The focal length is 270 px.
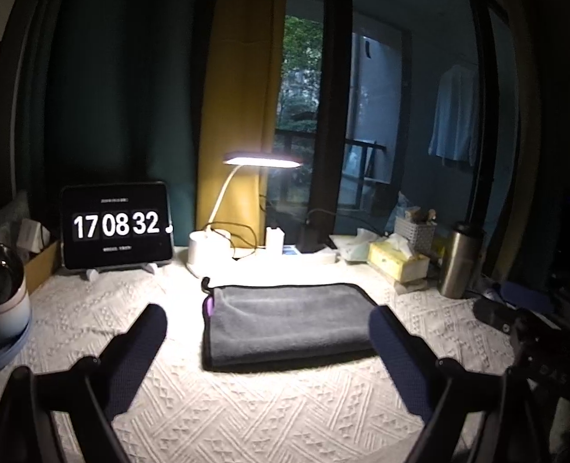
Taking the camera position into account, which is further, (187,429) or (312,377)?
(312,377)

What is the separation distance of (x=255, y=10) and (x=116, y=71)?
1.087 ft

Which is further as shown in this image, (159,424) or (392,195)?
(392,195)

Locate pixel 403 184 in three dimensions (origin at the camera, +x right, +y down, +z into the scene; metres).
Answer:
(1.139, -0.450, 2.374)

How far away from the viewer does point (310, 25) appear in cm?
66.6

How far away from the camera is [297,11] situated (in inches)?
25.14

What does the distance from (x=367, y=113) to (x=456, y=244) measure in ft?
8.344

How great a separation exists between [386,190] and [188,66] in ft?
7.531

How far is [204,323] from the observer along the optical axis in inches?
15.25

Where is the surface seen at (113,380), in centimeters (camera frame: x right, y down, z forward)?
(-5.2, 4.6, 6.1)

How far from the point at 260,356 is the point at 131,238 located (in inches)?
14.75

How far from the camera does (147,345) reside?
87 mm

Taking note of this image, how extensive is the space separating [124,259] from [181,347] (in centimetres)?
26.7

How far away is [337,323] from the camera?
0.410 meters

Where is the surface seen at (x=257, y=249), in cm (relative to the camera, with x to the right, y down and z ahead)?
(-6.6, 4.3, 65.2)

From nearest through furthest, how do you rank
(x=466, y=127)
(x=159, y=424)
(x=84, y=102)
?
(x=159, y=424) → (x=84, y=102) → (x=466, y=127)

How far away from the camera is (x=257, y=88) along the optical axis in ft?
1.687

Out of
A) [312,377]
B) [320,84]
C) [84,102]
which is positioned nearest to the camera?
[312,377]

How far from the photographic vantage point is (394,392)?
0.284m

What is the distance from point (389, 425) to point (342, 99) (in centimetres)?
77.2

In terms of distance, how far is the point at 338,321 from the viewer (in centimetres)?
41.7

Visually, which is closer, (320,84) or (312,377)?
(312,377)

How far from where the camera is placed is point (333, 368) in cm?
33.0
